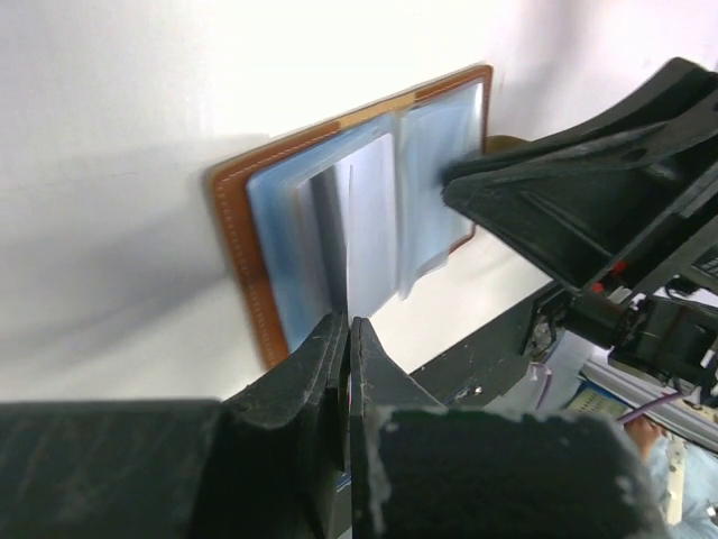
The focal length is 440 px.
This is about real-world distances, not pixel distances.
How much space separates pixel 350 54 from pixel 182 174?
7.6cm

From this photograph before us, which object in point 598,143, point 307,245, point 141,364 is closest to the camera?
point 141,364

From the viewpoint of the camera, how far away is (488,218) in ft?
0.703

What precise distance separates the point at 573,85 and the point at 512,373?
304 millimetres

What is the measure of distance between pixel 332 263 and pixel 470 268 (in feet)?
0.479

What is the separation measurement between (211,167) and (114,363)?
0.241ft

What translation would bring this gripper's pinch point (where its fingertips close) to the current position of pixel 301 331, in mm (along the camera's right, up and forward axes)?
(-23, -10, 47)

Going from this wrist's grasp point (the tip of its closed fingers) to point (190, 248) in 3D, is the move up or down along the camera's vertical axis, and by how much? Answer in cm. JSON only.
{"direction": "up", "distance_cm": 2.5}

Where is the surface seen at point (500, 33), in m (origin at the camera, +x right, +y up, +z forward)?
(0.068, 0.120, 0.217)

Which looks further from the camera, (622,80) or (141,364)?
(622,80)

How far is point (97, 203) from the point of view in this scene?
0.123m

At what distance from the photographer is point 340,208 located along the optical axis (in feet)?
0.584

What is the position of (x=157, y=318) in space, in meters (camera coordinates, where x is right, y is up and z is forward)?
(-0.072, -0.015, 0.152)

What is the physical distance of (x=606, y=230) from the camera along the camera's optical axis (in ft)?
0.652

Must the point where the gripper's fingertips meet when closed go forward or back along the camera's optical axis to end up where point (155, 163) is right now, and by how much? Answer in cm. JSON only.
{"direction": "back", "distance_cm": 2.0}

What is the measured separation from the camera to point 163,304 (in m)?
0.151

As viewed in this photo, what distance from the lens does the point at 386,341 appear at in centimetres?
26.8

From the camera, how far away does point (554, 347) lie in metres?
0.586

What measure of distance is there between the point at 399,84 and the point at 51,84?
0.125m

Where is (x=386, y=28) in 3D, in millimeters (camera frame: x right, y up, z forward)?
(9, 94, 167)

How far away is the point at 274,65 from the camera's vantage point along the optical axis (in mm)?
142

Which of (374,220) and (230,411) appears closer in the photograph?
(230,411)

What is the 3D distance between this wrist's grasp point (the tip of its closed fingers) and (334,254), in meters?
0.047

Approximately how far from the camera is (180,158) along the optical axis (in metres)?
0.134

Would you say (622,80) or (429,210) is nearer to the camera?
(429,210)

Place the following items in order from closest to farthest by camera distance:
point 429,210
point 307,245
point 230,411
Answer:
point 230,411 → point 307,245 → point 429,210

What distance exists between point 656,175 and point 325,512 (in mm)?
185
